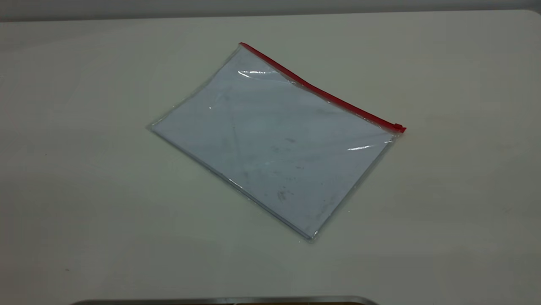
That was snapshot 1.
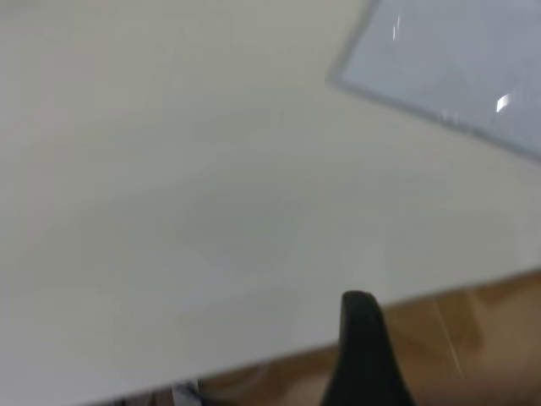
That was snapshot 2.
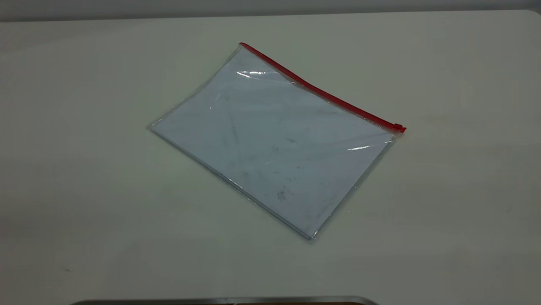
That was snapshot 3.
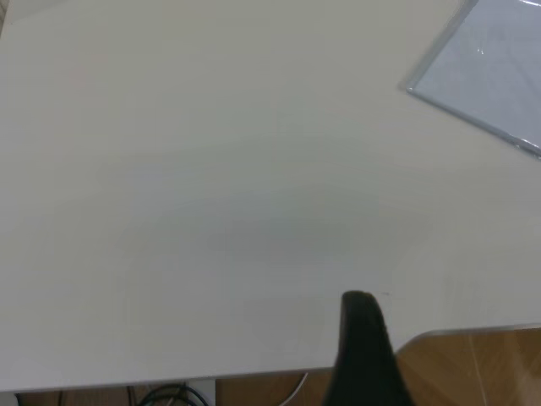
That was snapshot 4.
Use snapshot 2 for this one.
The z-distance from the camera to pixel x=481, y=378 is 123.5 centimetres.
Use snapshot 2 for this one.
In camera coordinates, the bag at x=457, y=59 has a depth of 58.1 centimetres.
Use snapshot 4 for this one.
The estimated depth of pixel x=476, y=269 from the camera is 47.8 centimetres.
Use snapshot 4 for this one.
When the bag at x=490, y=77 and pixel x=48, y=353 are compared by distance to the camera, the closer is pixel x=48, y=353.
